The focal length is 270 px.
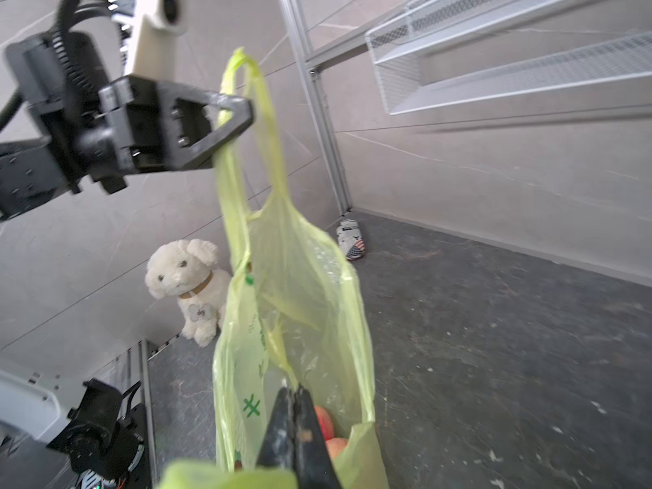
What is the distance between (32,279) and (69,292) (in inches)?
2.74

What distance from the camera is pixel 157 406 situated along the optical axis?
0.505 m

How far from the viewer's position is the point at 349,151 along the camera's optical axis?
84.2cm

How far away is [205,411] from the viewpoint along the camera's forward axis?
46.7 cm

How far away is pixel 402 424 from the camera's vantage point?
375 millimetres

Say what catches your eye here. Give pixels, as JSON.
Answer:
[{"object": "peach", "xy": [338, 449]}]

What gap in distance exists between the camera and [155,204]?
2.083 ft

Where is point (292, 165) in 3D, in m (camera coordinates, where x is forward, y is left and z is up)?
(0.832, 0.108, 0.226)

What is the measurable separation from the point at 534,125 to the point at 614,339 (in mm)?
300

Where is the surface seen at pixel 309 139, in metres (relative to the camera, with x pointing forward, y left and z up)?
(0.844, 0.058, 0.303)

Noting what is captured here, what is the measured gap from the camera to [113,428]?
38.4 cm

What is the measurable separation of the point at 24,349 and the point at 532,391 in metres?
0.942

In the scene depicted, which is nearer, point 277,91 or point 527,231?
point 527,231

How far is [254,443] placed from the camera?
143mm

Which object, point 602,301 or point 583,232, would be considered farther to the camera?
point 583,232

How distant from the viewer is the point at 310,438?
69 millimetres

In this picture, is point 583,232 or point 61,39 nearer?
point 61,39

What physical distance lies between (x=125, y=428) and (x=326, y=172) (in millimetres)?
778
